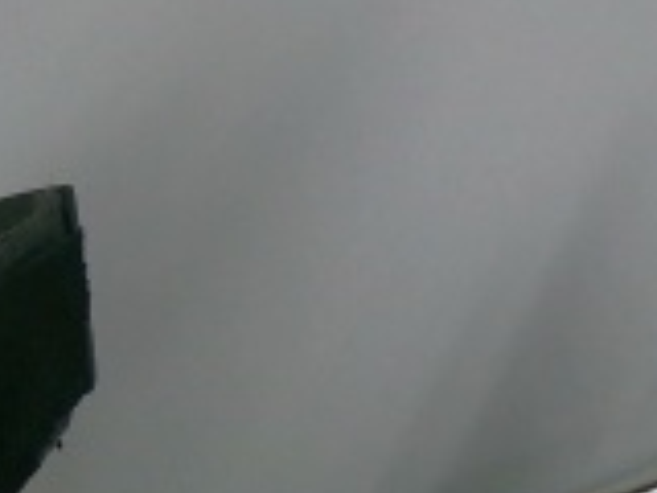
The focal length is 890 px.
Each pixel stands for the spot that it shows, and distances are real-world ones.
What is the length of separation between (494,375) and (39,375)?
0.352 ft

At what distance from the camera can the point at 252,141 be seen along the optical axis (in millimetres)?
194

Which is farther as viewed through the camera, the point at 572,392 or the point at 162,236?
the point at 162,236

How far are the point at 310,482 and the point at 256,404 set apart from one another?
0.059 feet

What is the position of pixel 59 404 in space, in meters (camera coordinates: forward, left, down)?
(0.085, 0.024, 0.014)

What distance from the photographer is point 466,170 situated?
0.607 feet

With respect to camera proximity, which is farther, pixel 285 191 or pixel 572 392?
pixel 285 191

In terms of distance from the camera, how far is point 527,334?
0.569 ft

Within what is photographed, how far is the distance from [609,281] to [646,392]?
0.02m

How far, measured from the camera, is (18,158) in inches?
7.84

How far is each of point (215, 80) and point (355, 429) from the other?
0.267 feet

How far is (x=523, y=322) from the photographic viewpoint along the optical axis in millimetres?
174

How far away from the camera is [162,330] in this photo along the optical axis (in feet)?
0.60

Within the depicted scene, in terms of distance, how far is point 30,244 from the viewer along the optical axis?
8.0 centimetres

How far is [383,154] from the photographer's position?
189mm

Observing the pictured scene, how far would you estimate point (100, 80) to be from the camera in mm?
203

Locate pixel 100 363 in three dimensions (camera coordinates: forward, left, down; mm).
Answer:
(184, 44, 22)

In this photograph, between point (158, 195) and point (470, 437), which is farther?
point (158, 195)

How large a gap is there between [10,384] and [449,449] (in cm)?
10.7

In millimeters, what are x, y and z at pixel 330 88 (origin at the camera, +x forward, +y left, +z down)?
(195, -1, -35)
